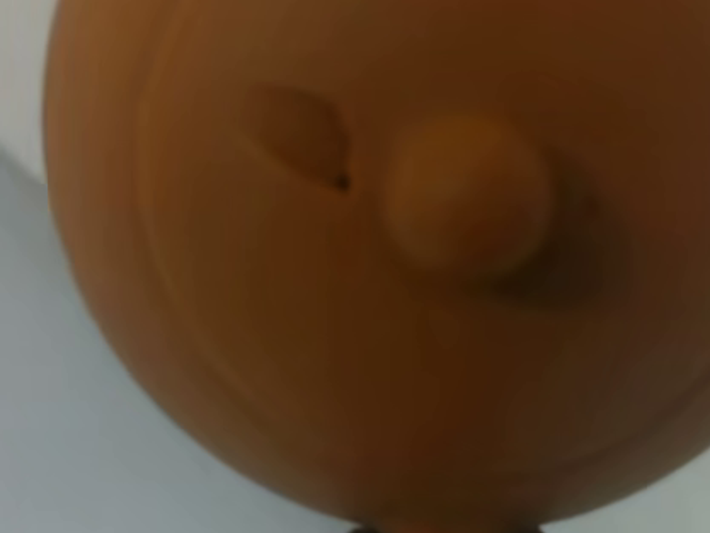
Of the two, the spot at [368, 523] and the spot at [661, 532], which is closest to the camera?
The spot at [368, 523].
In this picture, how far from the camera is the spot at [399, 520]?
10.3 cm.
Would you say the spot at [34, 331] sits under 13 cm away from the camera? Answer yes or no.
No.
I wonder if the spot at [372, 528] is further away from the camera than the spot at [43, 366]. Answer yes or no.
No.
How far away from the viewer does the spot at [72, 486] sit?
29.8 cm.
Estimate the distance that separates the spot at [34, 331] and the spot at [399, 520].
21.0 cm.
